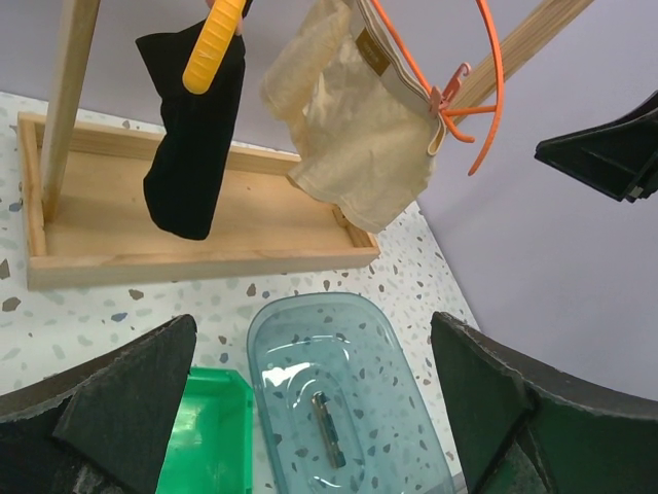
How far is the green tray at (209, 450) from the end effector fingertips (cm)?
42.1
